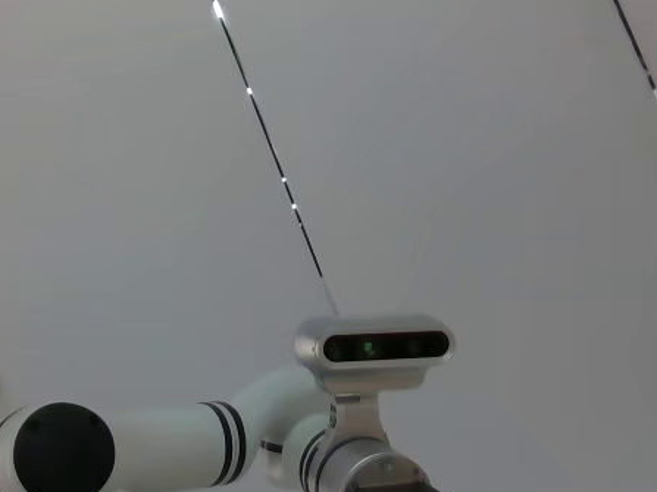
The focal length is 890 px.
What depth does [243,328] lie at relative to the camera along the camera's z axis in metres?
0.92

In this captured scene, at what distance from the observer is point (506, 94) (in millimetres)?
933

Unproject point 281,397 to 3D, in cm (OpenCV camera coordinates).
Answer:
(-3.3, 10.8, 62.8)

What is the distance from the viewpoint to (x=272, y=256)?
924 mm

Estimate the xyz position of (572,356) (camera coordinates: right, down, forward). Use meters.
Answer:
(0.251, 0.114, 0.921)

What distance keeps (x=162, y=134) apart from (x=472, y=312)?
0.37 meters

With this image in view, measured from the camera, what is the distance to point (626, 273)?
924mm

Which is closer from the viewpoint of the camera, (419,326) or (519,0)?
(419,326)

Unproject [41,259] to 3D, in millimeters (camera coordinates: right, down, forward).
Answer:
(-296, 14, 916)

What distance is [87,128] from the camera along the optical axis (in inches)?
36.42

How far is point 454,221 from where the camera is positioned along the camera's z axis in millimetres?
929

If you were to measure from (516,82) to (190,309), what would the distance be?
411mm

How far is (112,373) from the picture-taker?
913 millimetres

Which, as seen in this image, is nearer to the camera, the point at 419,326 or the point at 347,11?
the point at 419,326

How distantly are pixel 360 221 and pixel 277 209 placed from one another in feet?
0.29

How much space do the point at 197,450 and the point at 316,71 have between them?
48.7cm

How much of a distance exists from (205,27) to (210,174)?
0.15 m

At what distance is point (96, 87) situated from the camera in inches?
36.51

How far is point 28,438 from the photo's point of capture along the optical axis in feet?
1.64

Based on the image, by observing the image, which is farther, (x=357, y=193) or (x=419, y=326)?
(x=357, y=193)

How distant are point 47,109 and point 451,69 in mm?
420
